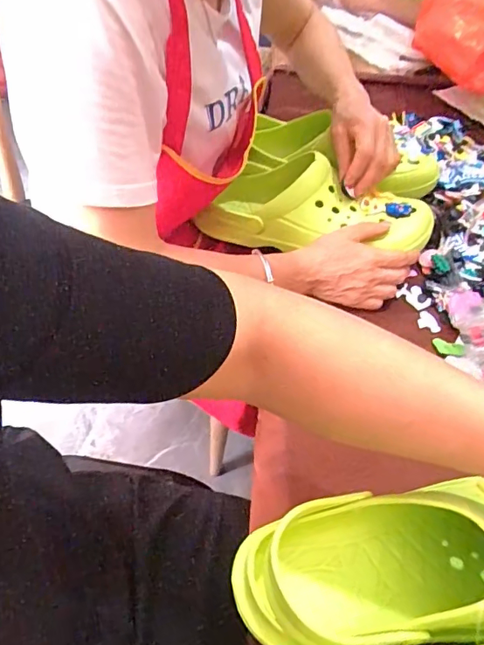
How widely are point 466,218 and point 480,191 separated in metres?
0.069

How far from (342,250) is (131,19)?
0.984 feet

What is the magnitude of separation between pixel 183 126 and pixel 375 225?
0.236m

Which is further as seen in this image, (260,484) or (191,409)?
(191,409)

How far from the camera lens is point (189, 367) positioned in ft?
0.990

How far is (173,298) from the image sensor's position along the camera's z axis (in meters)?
0.282

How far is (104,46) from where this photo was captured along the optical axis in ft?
1.188

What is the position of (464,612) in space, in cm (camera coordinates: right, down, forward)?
(13.3, 17.3, 29.5)

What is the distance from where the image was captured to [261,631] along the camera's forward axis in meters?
0.319

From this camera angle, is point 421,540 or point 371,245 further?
point 371,245

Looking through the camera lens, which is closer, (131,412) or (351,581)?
(351,581)

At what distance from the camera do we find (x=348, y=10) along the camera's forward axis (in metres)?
0.967

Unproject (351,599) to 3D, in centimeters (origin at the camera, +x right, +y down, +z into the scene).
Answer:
(7.9, 19.9, 35.6)

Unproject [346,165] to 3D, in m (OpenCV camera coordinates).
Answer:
(0.121, -0.182, 0.574)

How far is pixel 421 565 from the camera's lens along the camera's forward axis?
1.243ft

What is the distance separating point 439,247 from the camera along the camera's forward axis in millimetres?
614

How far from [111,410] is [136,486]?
0.681m

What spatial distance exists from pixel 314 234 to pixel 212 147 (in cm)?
15.0

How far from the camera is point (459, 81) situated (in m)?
0.873

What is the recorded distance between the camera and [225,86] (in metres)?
0.501

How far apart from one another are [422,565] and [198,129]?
43.3cm

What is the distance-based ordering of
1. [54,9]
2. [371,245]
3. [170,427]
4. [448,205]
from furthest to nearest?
[170,427]
[448,205]
[371,245]
[54,9]

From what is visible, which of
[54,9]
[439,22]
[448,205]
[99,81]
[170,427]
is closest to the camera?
[99,81]
